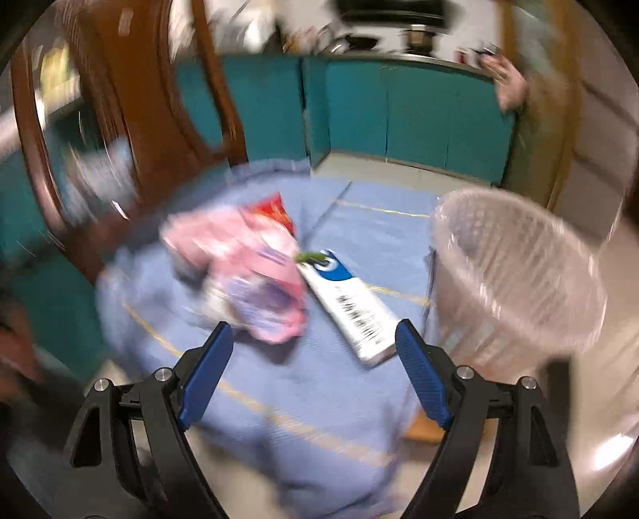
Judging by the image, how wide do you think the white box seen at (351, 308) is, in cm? About 4.4 cm.
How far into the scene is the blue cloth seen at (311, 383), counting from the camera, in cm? Its depth is about 18.0 cm.
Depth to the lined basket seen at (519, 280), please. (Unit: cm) 32.4 cm, roughly.
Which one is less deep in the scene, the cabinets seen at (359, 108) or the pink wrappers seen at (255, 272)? Looks like the pink wrappers.
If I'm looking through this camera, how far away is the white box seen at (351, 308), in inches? The white box seen at (351, 308) sits about 8.2 in away.
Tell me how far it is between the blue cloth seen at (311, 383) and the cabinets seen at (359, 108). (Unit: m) Estimated: 1.664 m.
